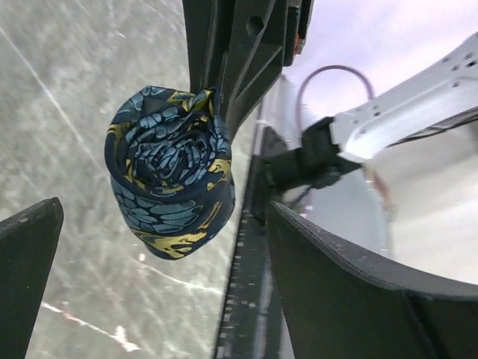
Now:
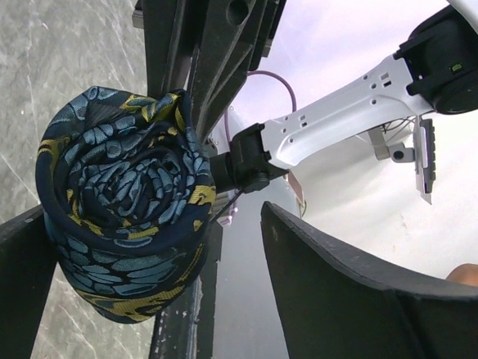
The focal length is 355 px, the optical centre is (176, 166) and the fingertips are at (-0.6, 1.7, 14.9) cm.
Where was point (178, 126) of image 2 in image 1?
[209, 115]
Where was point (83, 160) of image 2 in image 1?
[138, 139]
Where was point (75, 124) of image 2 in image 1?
[134, 113]
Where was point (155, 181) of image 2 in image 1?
[188, 155]
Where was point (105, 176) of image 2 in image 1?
[154, 151]
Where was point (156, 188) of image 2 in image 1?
[188, 161]
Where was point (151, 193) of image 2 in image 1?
[184, 163]
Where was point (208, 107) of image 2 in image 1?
[241, 100]
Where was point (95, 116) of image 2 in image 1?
[149, 108]
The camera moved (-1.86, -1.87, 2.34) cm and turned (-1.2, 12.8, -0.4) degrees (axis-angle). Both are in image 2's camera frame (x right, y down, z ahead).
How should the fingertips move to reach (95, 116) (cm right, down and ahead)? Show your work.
In image 1: (149, 108)
Lens distortion: small
Corrected for the turn = (149, 108) rotated by (1.2, -12.8, 0.4) degrees = (67, 97)
Disparity in x = 67 - 95 = -28 px
Pixels from centre = 67 - 176 = -109 px
Depth = (focal length * move right - pixels from centre * move ahead) / disparity = (355 * (-1.86) - (-109) * 2.34) / (-28) = (-660.3 - (-255.06)) / (-28) = -405.24 / (-28) = 14.5 cm
Right of the camera = (x - centre x) * depth / focal length = (95 - 176) * 14.5 / 355 = -3.3 cm
Down from the camera = (y - centre y) * depth / focal length = (116 - 166) * 14.5 / 355 = -2.0 cm
From the fingertips = (right, down, depth) - fingertips = (-3.3, -2.0, 14.5) - (-0.6, 1.7, 14.9) = (-2.7, -3.7, -0.4) cm
Between the fingers? no
